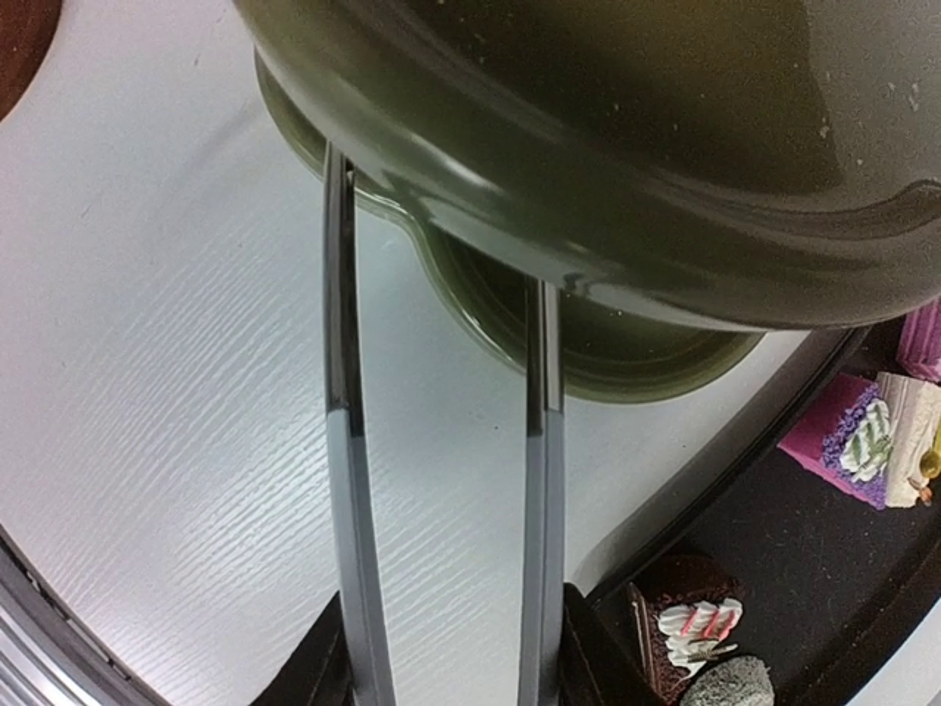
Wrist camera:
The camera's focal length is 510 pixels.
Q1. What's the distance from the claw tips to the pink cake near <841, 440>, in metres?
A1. Distance is 0.181 m.

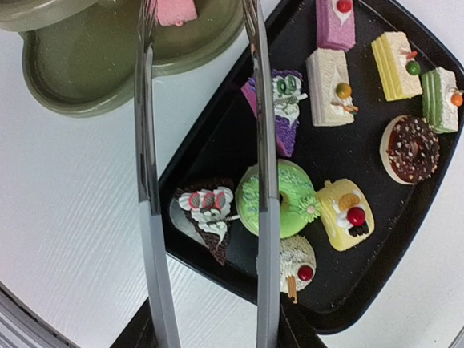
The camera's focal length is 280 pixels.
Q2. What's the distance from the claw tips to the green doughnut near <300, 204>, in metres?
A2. Distance is 0.139 m.

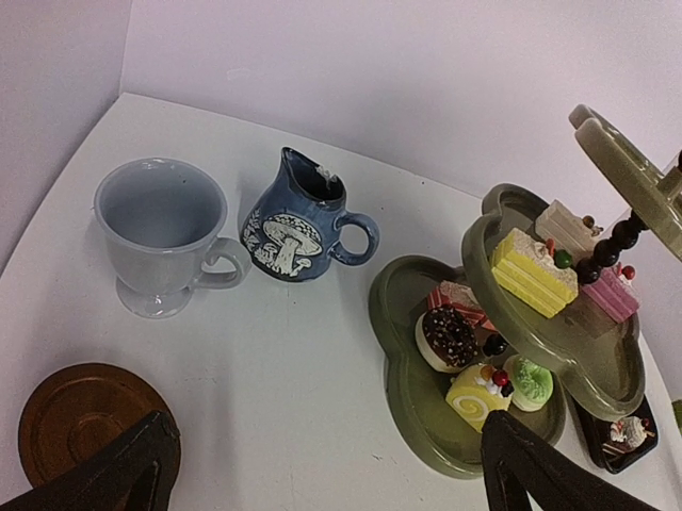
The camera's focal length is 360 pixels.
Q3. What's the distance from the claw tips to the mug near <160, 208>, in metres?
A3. Distance is 0.214 m.

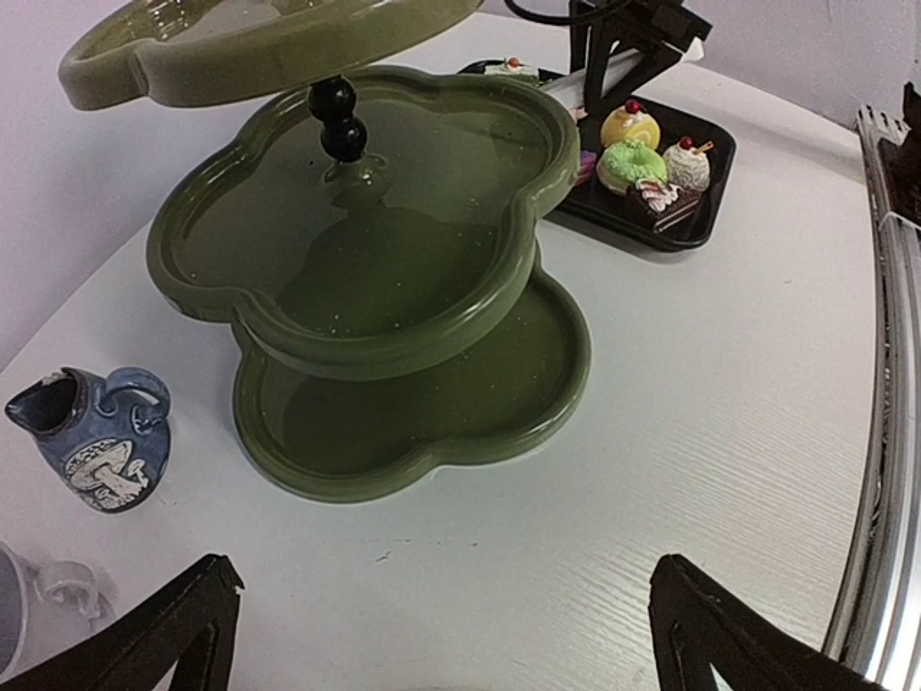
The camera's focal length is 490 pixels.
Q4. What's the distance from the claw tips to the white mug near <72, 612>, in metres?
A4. Distance is 0.258 m.

